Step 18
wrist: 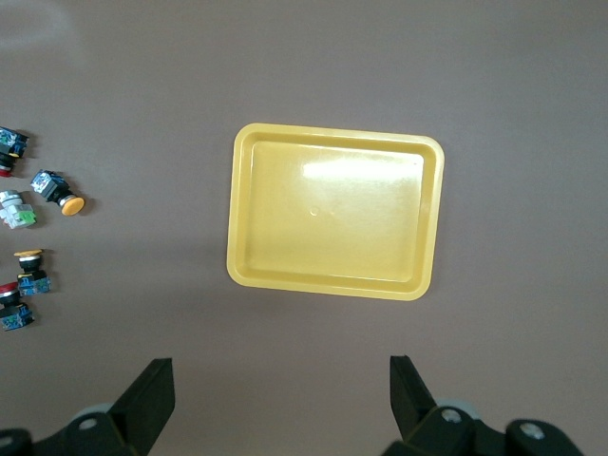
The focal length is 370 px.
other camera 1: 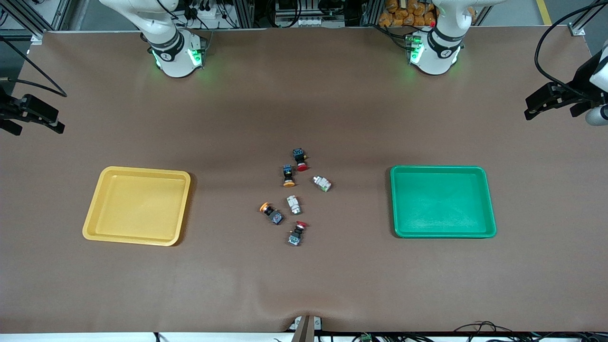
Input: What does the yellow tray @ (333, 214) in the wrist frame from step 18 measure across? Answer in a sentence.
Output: The real width of the yellow tray @ (333, 214) in the wrist frame from step 18 is roughly 331 mm.
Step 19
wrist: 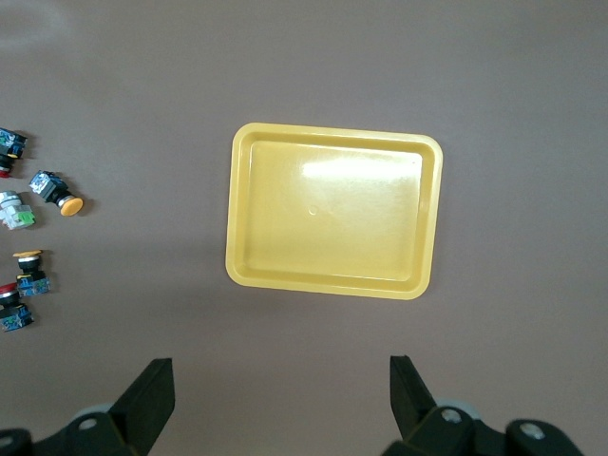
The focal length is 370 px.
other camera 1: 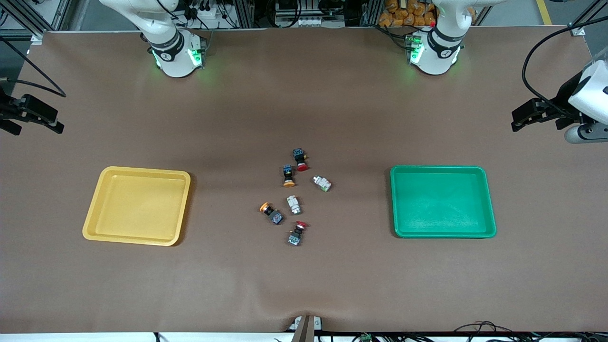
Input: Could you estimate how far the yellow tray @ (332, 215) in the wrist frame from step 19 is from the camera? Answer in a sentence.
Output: The z-distance from the camera to the yellow tray @ (332, 215) in the wrist frame from step 19 is 613 mm.
